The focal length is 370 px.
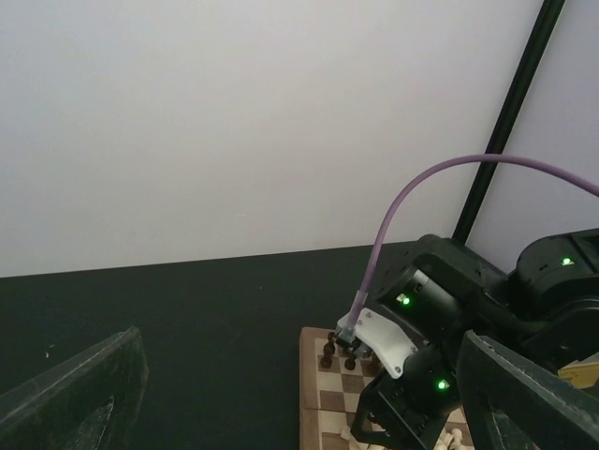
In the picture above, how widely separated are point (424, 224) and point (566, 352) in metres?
0.776

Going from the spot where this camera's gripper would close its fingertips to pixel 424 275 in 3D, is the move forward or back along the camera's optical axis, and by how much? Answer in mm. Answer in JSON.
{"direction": "forward", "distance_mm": 177}

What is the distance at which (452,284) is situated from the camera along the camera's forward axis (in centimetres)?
26.8

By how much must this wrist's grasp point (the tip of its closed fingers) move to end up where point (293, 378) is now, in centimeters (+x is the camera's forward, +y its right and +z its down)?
(40.7, -1.1, 17.3)

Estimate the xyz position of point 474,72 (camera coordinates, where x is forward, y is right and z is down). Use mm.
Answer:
(802, 382, -341)

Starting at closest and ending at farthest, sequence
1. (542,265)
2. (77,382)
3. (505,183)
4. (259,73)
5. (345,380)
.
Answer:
1. (77,382)
2. (542,265)
3. (345,380)
4. (259,73)
5. (505,183)

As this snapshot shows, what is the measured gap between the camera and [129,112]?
1.901 ft

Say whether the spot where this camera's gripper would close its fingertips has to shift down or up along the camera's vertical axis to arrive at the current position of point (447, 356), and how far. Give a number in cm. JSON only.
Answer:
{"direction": "down", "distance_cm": 7.0}

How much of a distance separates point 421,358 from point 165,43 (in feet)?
1.813

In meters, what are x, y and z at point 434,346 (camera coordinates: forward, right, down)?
(0.309, 0.113, 0.100)

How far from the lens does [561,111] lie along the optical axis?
2.590 feet

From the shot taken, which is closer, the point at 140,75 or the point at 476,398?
the point at 476,398

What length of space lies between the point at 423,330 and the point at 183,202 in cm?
53.1

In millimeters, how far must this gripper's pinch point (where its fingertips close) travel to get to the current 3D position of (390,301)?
197

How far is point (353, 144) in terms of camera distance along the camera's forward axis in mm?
773

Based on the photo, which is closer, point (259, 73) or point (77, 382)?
point (77, 382)

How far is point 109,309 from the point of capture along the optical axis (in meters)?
0.565

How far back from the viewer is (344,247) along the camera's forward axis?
0.850 meters

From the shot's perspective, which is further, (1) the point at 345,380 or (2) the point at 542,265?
(1) the point at 345,380

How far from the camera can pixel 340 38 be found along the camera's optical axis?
65.3 centimetres

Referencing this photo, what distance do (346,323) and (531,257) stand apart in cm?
16.9

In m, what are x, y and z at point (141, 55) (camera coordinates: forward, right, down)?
(0.549, -0.240, -0.259)

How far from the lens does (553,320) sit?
0.231 meters

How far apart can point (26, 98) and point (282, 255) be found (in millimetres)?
502

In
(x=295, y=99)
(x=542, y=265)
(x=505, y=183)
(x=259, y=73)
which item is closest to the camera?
(x=542, y=265)

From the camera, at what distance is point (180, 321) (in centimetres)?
56.7

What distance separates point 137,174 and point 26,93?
0.612 feet
